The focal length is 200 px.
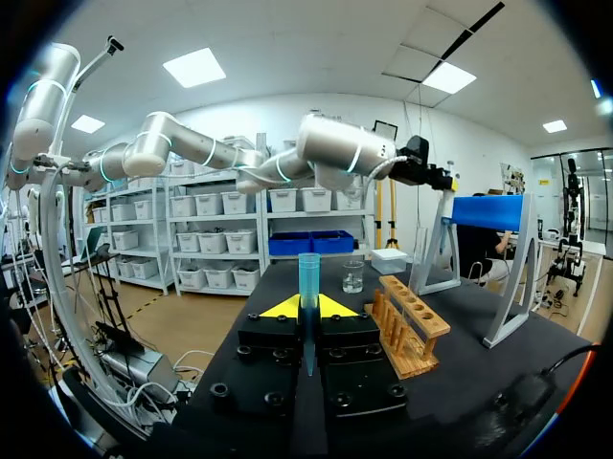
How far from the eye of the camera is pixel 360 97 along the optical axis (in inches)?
95.70

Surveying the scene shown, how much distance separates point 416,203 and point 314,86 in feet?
6.950

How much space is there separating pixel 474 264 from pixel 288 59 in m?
2.637

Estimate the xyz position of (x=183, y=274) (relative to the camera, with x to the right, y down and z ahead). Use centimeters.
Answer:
(-146.8, 59.7, 195.0)

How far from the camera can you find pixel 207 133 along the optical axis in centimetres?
238.3

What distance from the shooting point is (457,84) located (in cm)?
162.6

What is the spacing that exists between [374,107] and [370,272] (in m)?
2.616

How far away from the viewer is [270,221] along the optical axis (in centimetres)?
249.1

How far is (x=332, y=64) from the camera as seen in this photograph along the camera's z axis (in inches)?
69.11

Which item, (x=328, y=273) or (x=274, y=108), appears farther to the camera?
(x=274, y=108)

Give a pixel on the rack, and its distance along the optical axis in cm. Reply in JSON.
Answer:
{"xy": [412, 330], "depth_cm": 30.9}

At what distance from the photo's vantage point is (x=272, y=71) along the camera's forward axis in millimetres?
1833

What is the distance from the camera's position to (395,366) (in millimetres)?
228

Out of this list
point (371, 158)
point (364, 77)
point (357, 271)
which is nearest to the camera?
point (371, 158)

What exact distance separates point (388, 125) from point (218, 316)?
2491 mm

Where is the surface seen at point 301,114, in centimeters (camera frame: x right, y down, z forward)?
(-12.3, -146.0, 242.4)

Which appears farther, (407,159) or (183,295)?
(183,295)

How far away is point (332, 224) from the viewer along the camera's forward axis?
2565mm
